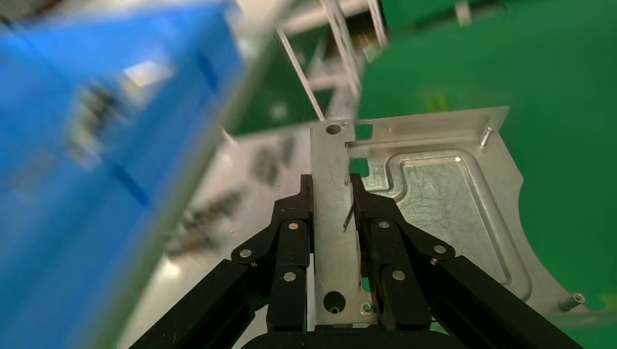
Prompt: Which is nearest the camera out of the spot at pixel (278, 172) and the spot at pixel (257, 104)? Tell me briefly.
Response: The spot at pixel (278, 172).

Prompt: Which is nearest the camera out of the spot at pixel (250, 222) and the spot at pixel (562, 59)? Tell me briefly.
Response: The spot at pixel (562, 59).

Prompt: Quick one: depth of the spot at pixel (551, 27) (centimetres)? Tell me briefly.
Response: About 57.6 cm.

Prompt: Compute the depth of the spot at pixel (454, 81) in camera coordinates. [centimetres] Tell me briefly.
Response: I'd estimate 57.6 cm.

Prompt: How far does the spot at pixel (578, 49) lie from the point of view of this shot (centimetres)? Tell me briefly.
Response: Around 51.7 cm.

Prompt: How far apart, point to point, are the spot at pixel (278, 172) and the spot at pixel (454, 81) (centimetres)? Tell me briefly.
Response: Roughly 41.8 cm.

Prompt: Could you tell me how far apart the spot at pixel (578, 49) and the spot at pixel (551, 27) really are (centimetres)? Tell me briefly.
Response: It's about 8.7 cm.

